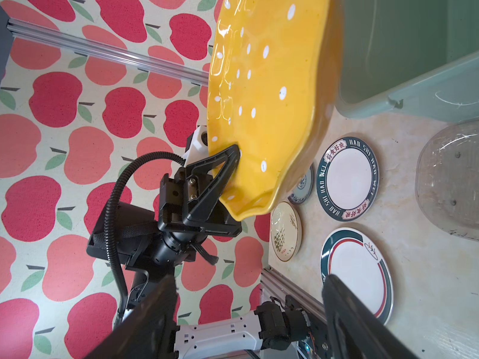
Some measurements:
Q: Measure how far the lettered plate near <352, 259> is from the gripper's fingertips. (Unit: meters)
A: About 0.428 meters.
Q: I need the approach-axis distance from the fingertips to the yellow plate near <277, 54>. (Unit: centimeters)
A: About 9.8 centimeters.
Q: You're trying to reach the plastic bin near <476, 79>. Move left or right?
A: Right.
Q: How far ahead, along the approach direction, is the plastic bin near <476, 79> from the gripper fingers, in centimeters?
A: About 10.7 centimeters.
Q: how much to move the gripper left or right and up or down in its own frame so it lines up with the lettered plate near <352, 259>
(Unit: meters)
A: Right 0.228 meters; down 0.268 meters.
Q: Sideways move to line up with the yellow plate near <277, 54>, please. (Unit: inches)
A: Right 0.9 inches.
